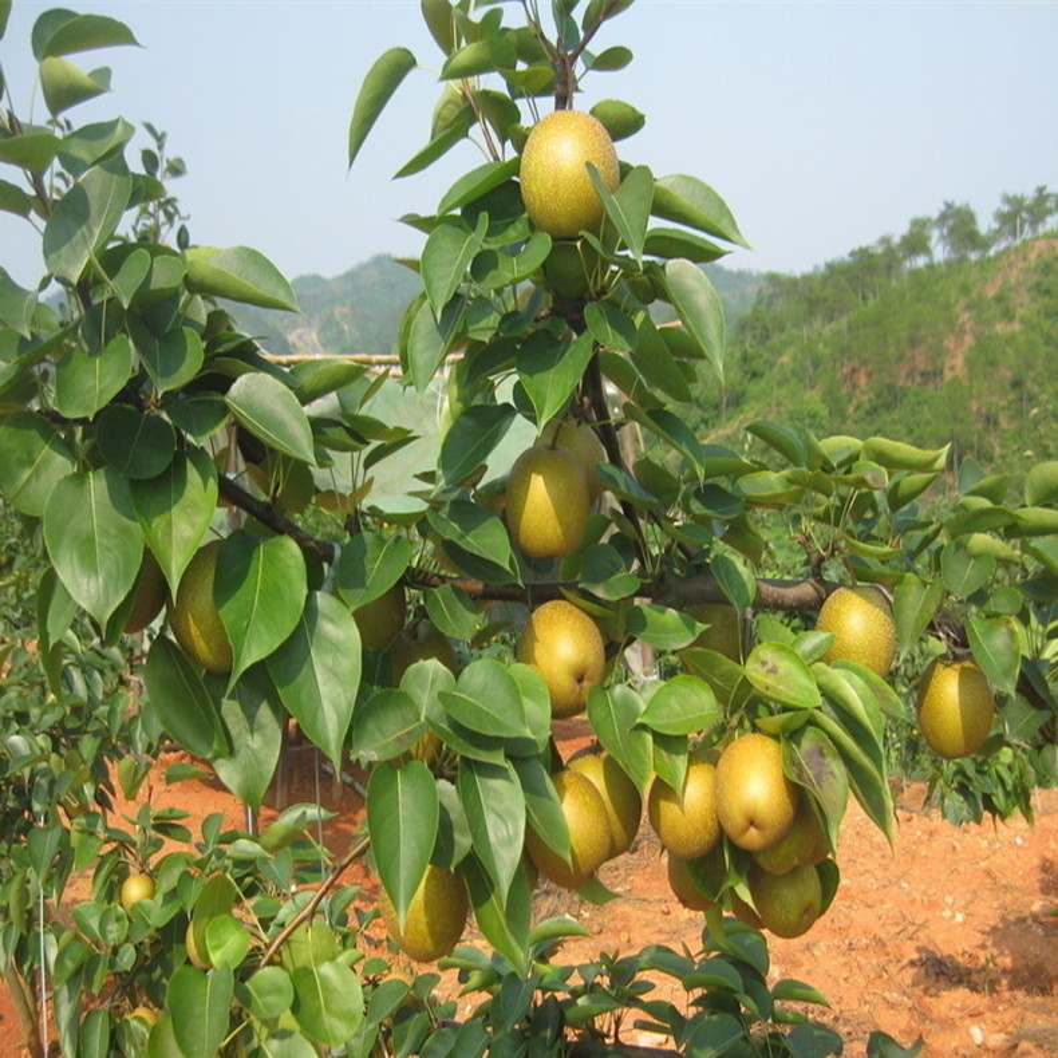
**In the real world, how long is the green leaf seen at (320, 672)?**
12.2 centimetres

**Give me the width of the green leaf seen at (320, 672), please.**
6.0 centimetres

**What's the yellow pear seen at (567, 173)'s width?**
7.1 centimetres

